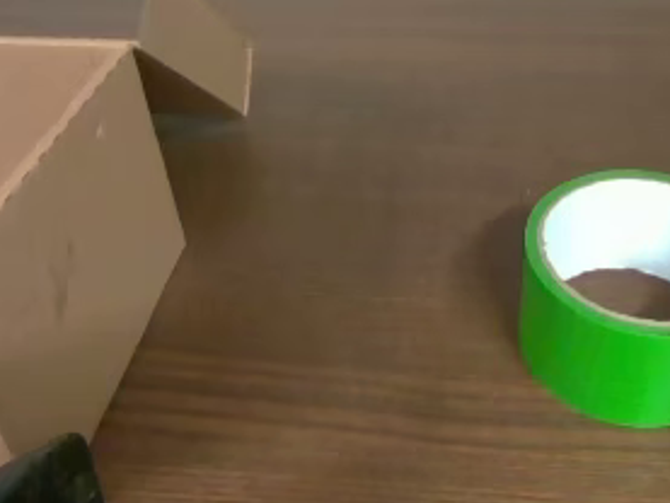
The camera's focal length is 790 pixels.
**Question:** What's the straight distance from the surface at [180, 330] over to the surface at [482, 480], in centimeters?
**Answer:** Roughly 14 centimeters in a straight line.

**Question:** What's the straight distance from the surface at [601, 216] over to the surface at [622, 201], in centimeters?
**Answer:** Roughly 1 centimeter in a straight line.

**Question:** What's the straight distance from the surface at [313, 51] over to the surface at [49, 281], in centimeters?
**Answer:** Roughly 29 centimeters in a straight line.

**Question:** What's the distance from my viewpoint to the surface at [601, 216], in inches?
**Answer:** Its depth is about 12 inches.

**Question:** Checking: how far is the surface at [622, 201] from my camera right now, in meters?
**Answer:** Roughly 0.30 meters.

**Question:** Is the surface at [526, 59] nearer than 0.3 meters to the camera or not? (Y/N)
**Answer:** N

